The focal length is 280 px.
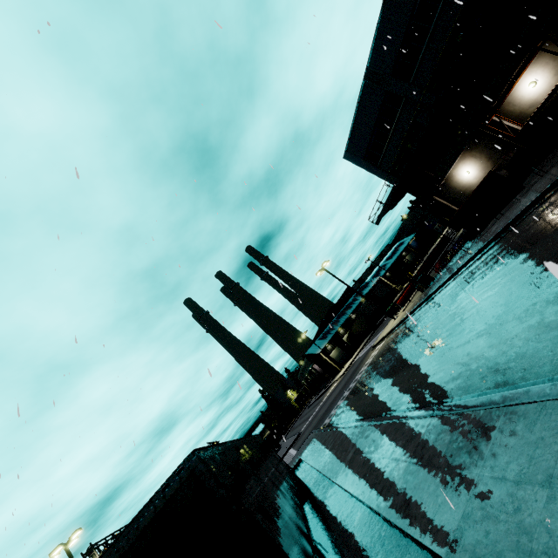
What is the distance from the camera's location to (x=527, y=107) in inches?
750

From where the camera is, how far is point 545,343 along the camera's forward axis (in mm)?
5496

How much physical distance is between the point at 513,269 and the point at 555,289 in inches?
147

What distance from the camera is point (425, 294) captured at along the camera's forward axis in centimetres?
2286

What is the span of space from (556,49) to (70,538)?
46.2m

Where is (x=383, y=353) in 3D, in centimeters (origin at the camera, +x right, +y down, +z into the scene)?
(885, 633, 2369)

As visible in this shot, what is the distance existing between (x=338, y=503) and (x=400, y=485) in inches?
212

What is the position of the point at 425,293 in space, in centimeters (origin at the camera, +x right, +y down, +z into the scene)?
(1241, 122, 2370)

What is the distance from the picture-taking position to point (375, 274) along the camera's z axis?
78125mm

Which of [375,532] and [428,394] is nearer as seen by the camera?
[375,532]

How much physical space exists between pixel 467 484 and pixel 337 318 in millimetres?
61188

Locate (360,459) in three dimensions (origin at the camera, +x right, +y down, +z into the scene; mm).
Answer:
(2808, 6201, 9609)

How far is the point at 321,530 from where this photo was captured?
32.2 ft

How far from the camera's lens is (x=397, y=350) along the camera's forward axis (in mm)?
18844

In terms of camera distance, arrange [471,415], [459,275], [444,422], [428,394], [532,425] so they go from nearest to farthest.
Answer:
[532,425] < [471,415] < [444,422] < [428,394] < [459,275]

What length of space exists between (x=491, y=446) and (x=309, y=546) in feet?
13.0

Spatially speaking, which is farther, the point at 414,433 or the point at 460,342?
the point at 460,342

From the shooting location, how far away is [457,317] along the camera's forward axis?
1182 cm

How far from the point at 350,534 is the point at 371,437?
306 cm

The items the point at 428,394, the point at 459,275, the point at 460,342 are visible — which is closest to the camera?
the point at 428,394

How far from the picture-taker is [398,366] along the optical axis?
15.5m

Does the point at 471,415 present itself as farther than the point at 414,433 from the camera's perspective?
No

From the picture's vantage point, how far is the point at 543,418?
3920 mm
